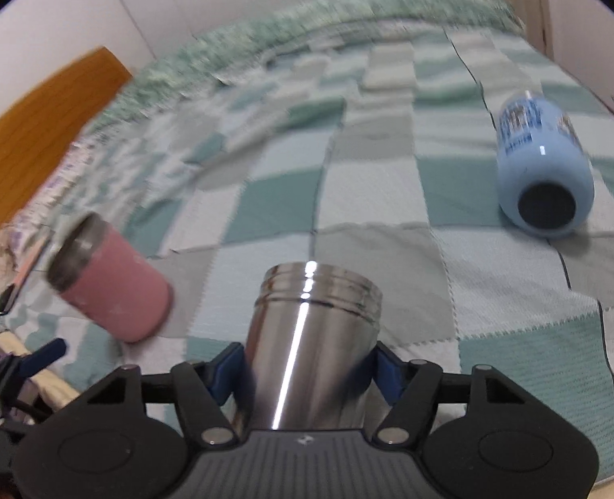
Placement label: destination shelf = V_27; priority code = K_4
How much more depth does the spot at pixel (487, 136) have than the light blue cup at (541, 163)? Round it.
Around 12 cm.

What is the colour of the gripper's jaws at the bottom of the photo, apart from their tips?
The main parts of the jaws are black.

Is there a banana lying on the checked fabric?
No, there is not.

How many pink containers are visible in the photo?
There is one pink container.

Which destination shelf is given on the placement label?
The destination shelf is V_27.

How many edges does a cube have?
Twelve edges.

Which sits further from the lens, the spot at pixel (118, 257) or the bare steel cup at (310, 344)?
The spot at pixel (118, 257).

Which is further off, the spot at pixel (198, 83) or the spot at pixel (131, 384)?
The spot at pixel (198, 83).

